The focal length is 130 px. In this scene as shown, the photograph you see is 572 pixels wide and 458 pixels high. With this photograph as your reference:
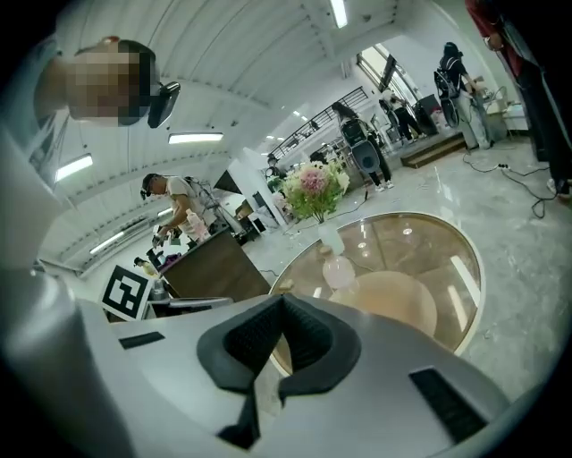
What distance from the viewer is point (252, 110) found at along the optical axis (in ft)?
8.267

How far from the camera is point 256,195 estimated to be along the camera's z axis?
4253 millimetres

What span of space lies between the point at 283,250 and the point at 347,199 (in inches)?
62.12

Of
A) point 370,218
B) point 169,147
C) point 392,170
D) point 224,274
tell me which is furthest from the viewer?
point 392,170

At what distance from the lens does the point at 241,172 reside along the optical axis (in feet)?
13.401

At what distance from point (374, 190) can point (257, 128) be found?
3.468m

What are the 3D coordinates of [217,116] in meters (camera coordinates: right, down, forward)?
(-1.363, -2.222, 2.112)

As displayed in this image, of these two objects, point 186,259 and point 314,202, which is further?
point 186,259

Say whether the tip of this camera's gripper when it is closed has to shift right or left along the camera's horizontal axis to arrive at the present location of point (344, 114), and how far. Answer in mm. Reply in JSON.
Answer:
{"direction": "right", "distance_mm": 861}

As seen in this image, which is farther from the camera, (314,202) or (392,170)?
(392,170)

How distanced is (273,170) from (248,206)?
6.747 feet

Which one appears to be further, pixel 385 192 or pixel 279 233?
pixel 279 233

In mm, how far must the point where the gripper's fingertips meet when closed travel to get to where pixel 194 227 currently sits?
805

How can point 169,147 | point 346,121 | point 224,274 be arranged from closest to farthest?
point 224,274 → point 346,121 → point 169,147

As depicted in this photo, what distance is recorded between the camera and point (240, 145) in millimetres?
3568

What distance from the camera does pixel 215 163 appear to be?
3.712 meters

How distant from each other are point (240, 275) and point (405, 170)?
9.819ft

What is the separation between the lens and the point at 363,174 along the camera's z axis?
99.33 inches

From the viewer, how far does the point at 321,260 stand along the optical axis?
1.848ft

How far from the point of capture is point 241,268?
32.68 inches

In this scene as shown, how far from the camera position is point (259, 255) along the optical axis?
257.3 cm

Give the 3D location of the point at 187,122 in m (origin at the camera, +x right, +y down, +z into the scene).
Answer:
(-1.760, -1.883, 1.742)

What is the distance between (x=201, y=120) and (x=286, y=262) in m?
2.972

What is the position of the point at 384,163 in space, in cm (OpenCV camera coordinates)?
(147.4, -94.5, 163.5)

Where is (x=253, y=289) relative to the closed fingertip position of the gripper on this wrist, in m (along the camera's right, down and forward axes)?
(-0.205, 0.361, 0.732)

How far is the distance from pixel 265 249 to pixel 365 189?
230.1 centimetres

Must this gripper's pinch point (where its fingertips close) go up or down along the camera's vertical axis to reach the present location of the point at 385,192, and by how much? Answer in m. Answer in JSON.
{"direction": "up", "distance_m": 0.547}
